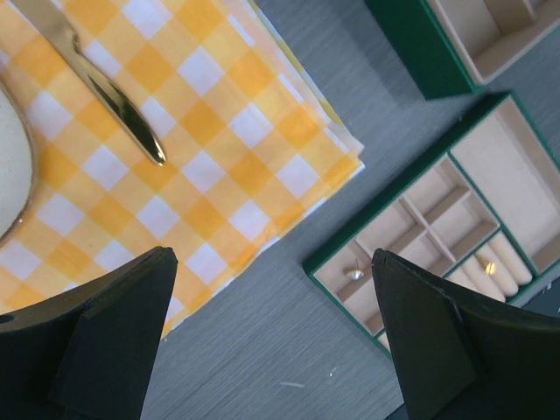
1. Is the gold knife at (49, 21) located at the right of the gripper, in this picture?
Nope
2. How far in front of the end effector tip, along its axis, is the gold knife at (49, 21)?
Something like 16.5 centimeters.
